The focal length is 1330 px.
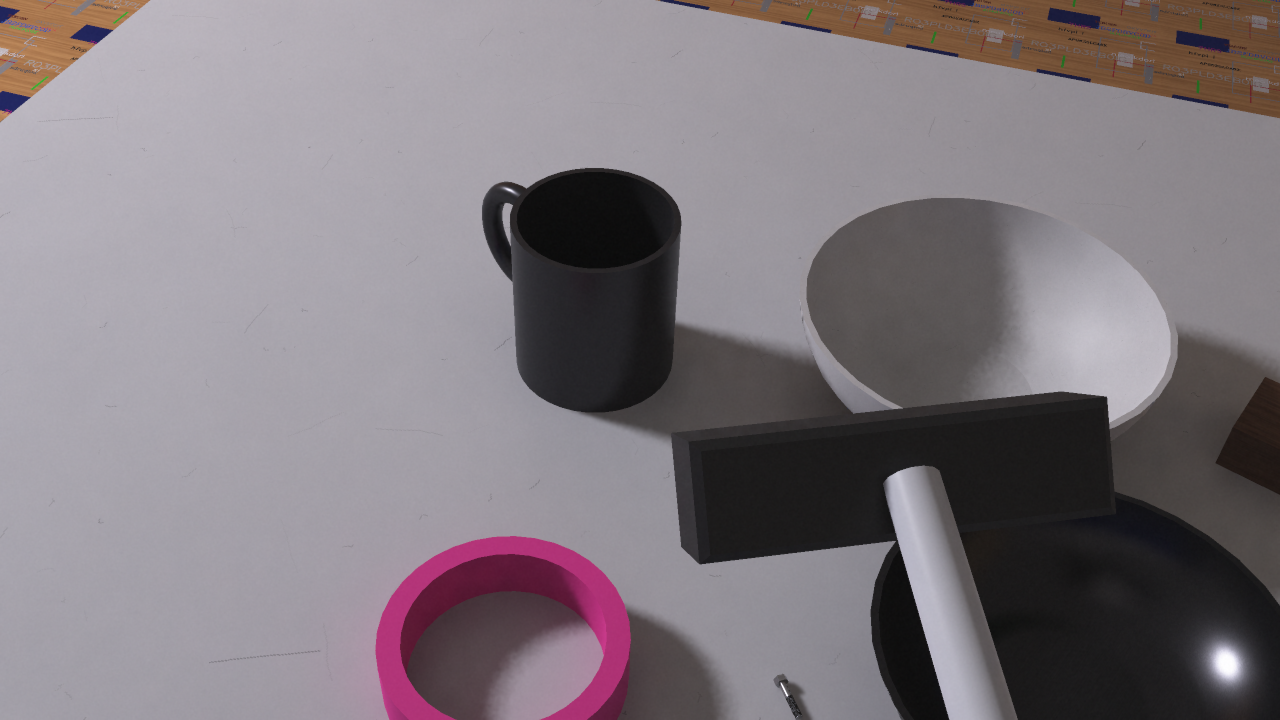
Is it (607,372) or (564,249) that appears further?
(564,249)

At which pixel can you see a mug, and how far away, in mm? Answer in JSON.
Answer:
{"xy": [587, 312], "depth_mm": 567}

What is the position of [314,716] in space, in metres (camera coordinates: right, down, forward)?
(-0.120, 0.132, 0.492)

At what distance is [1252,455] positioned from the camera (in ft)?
1.91

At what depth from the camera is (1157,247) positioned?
71.0 cm

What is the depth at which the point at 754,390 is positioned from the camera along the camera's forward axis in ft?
2.04

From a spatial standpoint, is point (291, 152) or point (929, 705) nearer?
point (929, 705)

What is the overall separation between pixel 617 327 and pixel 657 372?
0.04 m

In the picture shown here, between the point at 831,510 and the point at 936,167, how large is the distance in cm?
52.4

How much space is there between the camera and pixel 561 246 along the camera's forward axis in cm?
62.8

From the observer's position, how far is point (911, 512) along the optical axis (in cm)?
26.3

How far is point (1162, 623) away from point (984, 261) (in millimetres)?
205

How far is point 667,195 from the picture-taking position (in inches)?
23.32

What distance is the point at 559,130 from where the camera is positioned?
2.538 feet

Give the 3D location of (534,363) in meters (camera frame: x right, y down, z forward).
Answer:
(-0.048, 0.002, 0.604)

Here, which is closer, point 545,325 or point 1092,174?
point 545,325

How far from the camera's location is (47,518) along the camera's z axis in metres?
0.56

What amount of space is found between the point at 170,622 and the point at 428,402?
150mm
